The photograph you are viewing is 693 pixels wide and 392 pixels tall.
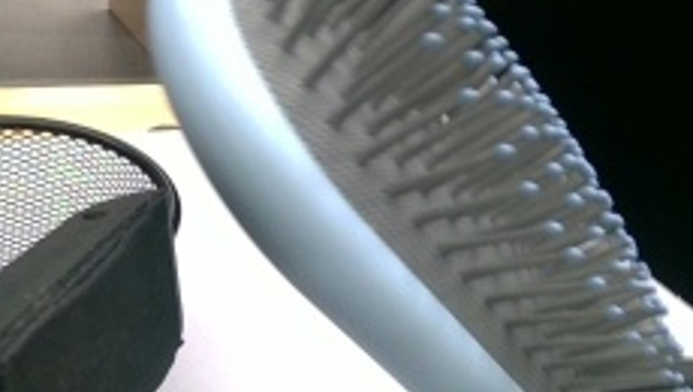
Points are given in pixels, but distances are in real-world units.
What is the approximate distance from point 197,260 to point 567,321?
275mm

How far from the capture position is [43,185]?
24.7 cm

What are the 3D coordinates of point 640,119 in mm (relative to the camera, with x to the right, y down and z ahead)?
(582, -152, 1237)

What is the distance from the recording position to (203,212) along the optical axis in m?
0.390

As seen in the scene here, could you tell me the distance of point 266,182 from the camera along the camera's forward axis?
0.263 ft

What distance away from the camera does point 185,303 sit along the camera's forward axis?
32.9cm

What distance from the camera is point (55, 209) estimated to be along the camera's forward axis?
0.251 metres

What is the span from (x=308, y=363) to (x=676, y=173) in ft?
3.598

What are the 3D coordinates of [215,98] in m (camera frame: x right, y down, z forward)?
(-0.016, -0.012, 0.081)

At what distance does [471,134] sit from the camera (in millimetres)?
100

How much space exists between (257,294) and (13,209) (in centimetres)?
13.6

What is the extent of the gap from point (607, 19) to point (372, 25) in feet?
4.336

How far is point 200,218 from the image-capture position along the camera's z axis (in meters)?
0.386

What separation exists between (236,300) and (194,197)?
8.6cm

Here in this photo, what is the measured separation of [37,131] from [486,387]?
0.203 metres

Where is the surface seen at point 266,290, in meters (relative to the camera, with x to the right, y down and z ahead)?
(-0.041, 0.050, 0.351)

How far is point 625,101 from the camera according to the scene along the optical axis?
125.9 cm

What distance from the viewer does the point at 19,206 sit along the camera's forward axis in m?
0.245
